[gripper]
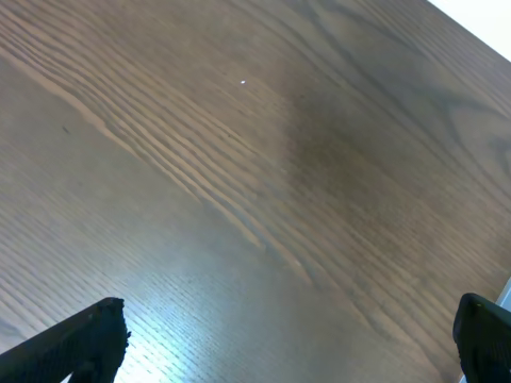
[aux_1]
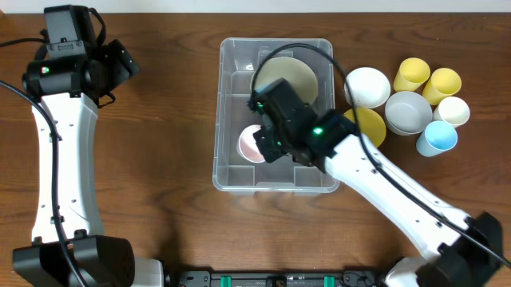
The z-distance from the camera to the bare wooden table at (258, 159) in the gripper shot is 362 mm.
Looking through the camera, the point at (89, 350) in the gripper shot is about 82 mm away.
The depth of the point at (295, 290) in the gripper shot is 343 mm.
